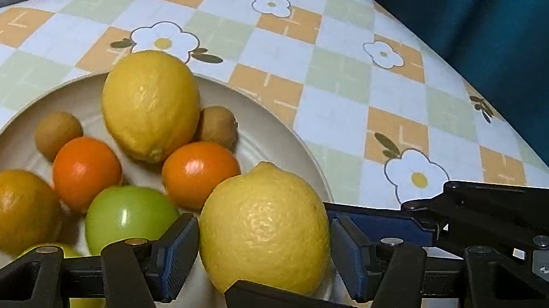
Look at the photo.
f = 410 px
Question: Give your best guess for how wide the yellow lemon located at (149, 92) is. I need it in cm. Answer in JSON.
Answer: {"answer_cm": 5.5}

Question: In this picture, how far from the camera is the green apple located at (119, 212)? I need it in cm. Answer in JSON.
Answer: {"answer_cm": 16.2}

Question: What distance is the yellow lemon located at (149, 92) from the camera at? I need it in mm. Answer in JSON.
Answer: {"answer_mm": 203}

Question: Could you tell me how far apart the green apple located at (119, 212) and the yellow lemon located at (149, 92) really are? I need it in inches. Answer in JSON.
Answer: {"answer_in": 2.7}

